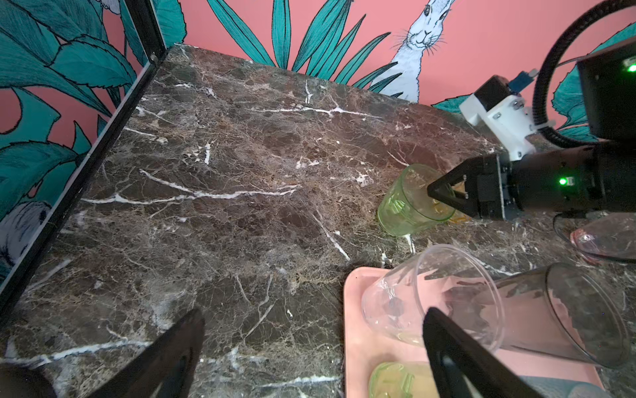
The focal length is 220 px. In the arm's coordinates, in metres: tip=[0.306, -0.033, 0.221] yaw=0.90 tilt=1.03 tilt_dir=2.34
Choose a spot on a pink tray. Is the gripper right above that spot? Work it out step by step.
Pink tray: pixel (369, 349)
Spot straight below the gripper: (269, 333)
Gap right in the picture ≈ 0.126 m
Gap up in the picture ≈ -0.016 m
Picture right, in the arm's axes = (cos(yaw), sin(yaw)) = (cos(0.90), sin(0.90)) = (0.622, 0.783)
Picture up, in the arm's axes = (-sin(yaw), cos(yaw)) = (-0.783, 0.622)
Move = gap right × picture right + gap up × picture up = 0.126 × (0.622, 0.783) + (-0.016) × (-0.783, 0.622) = (0.091, 0.089) m
Goal = tip + move = (0.306, -0.033) + (0.091, 0.089) = (0.397, 0.056) m
Distance to move = √(0.091² + 0.089²) = 0.127 m
Lined up (within 0.02 m)? 0.127 ≥ 0.02, so no
